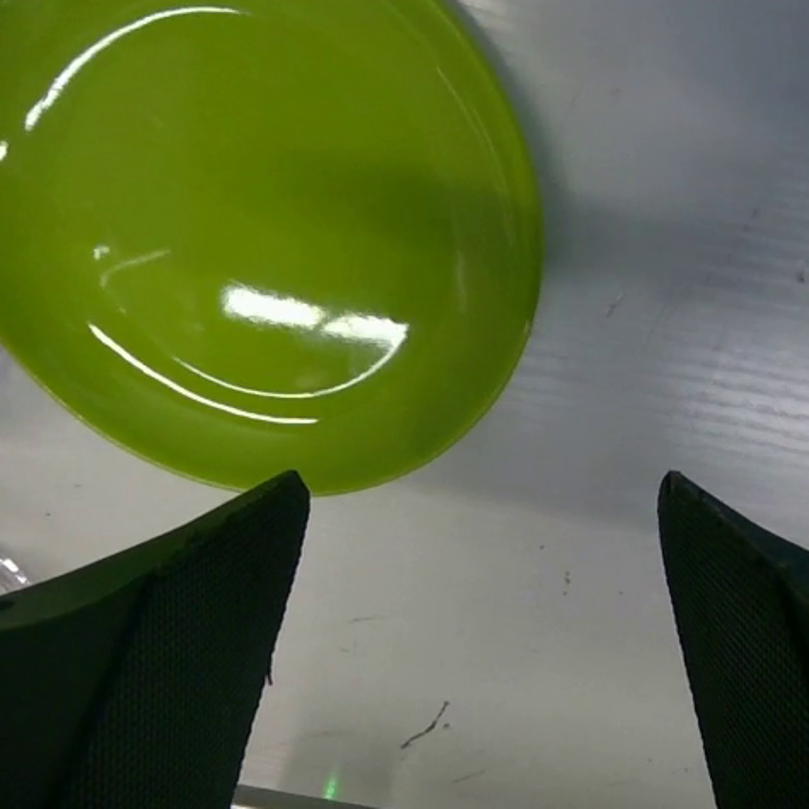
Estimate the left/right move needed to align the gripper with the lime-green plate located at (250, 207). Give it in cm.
Left 6.0 centimeters

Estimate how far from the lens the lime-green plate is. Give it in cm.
17.2 centimeters

